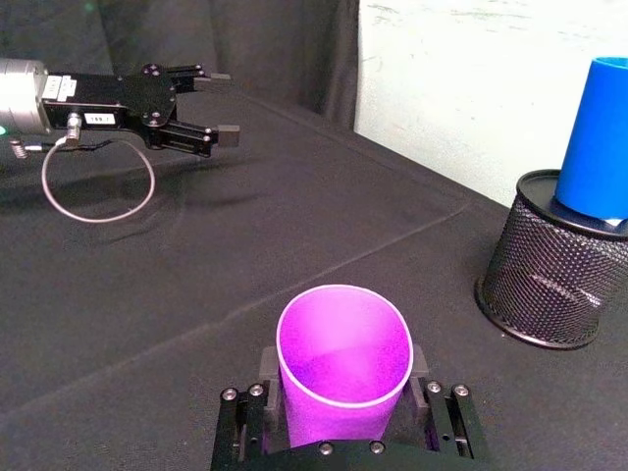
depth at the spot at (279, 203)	0.418 m
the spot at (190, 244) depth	0.350 m
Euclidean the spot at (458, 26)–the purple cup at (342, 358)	0.733 m
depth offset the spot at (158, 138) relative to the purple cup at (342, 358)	0.140 m
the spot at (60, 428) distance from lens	0.209 m
